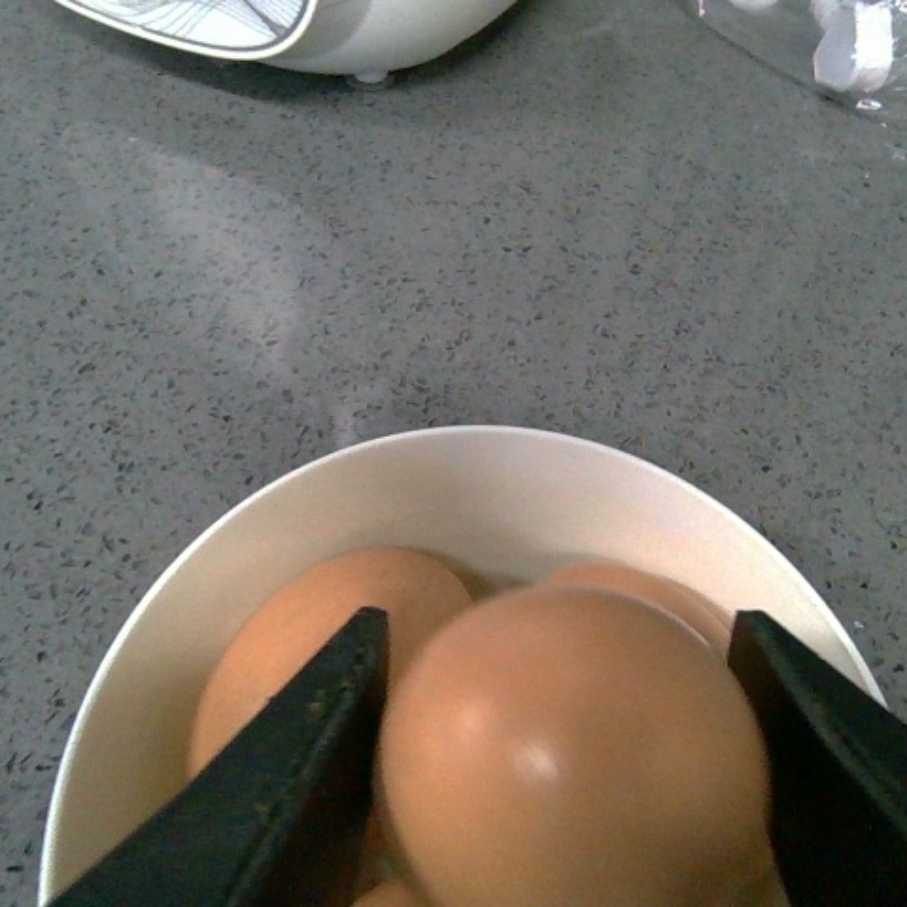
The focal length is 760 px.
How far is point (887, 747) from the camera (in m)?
0.071
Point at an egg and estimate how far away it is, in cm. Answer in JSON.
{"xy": [571, 756], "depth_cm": 6.9}
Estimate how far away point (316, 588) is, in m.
0.120
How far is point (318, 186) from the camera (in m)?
0.253
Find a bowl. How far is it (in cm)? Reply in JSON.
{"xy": [516, 505], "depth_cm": 13.6}
